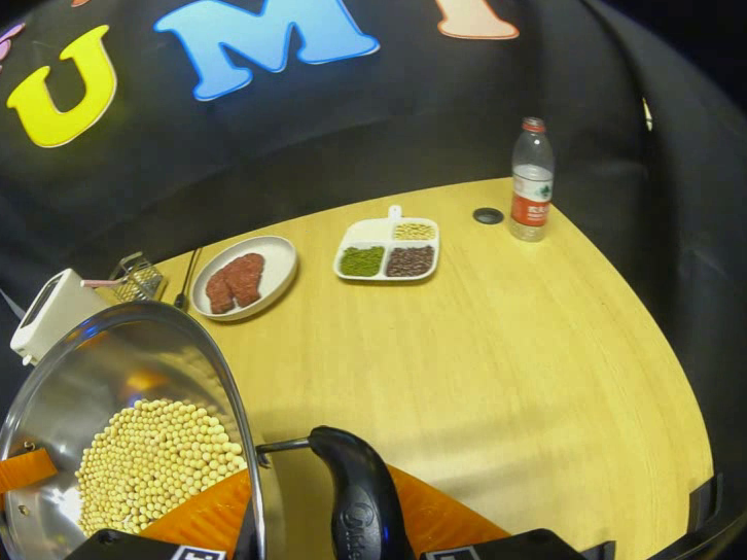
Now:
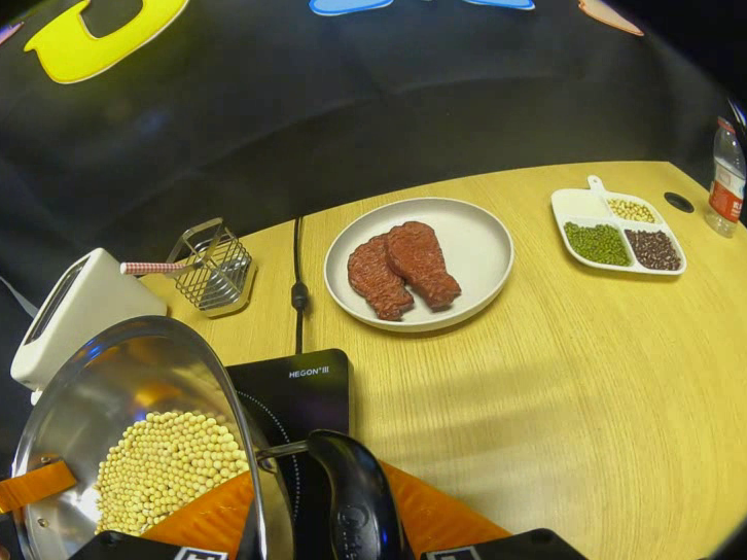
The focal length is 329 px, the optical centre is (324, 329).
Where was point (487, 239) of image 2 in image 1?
[287, 262]
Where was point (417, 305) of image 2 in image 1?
[235, 306]
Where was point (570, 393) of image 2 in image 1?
[299, 354]
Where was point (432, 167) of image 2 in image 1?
[282, 210]
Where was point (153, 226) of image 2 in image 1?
[103, 252]
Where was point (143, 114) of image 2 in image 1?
[95, 176]
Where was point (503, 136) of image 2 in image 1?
[334, 182]
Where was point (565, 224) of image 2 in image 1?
[346, 249]
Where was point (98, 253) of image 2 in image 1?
[68, 272]
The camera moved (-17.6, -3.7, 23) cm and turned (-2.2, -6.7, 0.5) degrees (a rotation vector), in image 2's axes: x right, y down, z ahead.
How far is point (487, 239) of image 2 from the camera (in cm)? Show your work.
Same point in image 1: (287, 262)
Lens distortion: too large to triangulate
Depth ≈ 31.6 cm
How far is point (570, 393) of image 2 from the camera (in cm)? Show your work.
Same point in image 1: (299, 354)
Lens distortion: too large to triangulate
Depth ≈ 20.2 cm
